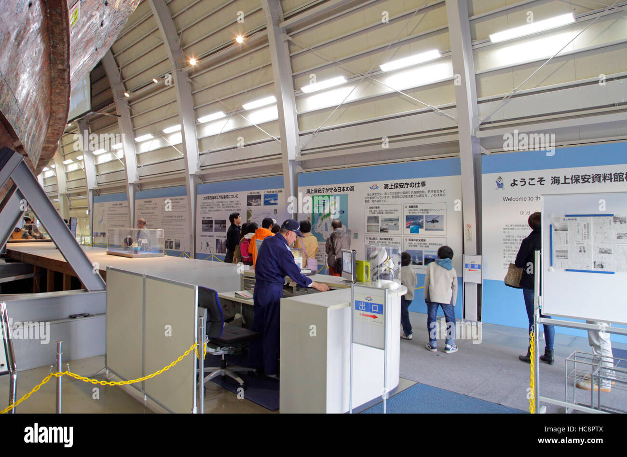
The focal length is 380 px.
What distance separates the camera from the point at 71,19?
2.31 meters

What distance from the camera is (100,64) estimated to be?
1312 cm

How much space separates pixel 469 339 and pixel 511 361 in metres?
0.88

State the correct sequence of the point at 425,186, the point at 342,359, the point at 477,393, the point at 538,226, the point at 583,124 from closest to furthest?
1. the point at 342,359
2. the point at 477,393
3. the point at 538,226
4. the point at 583,124
5. the point at 425,186

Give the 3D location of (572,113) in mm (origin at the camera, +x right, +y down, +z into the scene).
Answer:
(3580, -1585, 5246)

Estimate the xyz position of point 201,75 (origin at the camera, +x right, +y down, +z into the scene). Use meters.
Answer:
(-3.00, -4.10, 10.15)

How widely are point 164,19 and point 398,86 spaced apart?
6.74 m

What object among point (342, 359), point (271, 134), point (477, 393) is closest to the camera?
point (342, 359)

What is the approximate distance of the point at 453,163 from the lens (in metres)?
6.06

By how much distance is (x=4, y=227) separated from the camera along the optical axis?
354cm

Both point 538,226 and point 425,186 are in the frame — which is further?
point 425,186

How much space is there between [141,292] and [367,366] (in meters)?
1.96

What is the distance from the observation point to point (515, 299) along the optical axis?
17.7ft

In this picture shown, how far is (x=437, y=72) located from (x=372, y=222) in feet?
9.05

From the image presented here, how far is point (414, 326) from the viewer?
18.5 feet

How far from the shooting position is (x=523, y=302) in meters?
5.34

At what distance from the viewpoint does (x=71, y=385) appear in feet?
11.7

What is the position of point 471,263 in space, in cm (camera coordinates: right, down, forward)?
(236, 52, 565)

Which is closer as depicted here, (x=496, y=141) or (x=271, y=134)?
(x=496, y=141)

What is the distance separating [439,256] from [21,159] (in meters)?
4.22

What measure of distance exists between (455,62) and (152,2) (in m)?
7.85

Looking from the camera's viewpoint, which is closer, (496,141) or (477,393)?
(477,393)

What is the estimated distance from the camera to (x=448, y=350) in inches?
174
